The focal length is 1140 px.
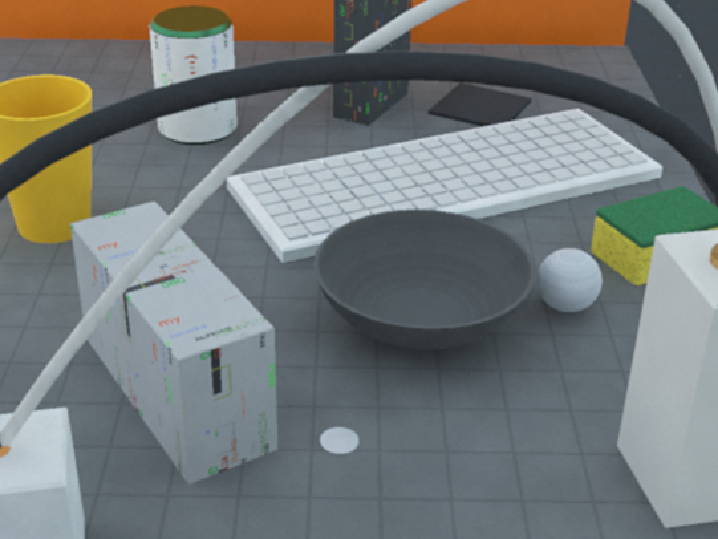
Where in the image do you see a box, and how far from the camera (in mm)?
[181,344], 639 mm

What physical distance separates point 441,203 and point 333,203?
3.46 inches

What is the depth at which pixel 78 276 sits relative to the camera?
768 millimetres

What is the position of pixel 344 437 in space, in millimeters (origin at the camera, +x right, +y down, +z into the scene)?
(-9, 105, 714)

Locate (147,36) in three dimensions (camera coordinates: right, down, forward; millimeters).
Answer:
(-247, -273, 1333)

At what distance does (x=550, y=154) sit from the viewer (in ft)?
3.331

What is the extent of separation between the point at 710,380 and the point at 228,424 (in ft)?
0.892

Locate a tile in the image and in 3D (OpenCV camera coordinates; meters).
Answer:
[479,105], at (0.119, -0.162, 1.129)

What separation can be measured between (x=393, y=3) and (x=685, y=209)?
0.349 m

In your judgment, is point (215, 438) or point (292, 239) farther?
point (292, 239)

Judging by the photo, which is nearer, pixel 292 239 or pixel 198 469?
pixel 198 469

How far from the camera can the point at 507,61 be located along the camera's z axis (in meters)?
0.514

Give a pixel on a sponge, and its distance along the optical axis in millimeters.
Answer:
[644,221], 872 millimeters

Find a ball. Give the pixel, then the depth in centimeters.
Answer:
[570, 280], 80.8 centimeters

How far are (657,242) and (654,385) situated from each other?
0.273 ft

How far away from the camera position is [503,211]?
954mm

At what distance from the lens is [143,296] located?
67.9cm

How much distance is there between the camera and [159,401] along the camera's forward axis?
2.237 feet

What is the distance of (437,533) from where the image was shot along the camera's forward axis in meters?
0.650

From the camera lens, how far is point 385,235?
2.838ft
